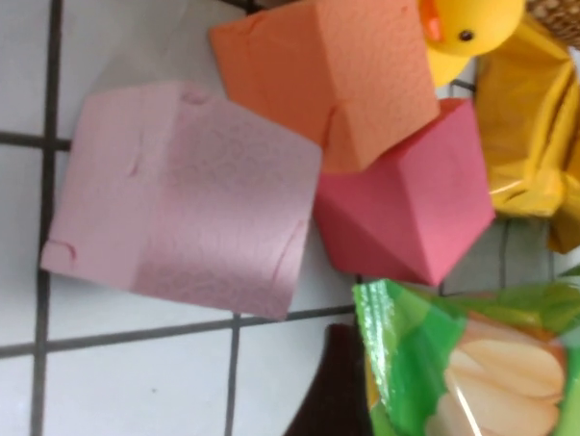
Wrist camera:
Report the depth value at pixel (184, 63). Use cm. 13.7
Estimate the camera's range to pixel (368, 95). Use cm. 12.5
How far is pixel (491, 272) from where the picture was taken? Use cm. 25.5
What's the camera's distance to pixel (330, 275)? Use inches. 7.1
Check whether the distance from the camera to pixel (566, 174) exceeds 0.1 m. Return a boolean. True
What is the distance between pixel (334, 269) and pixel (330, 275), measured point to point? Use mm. 3
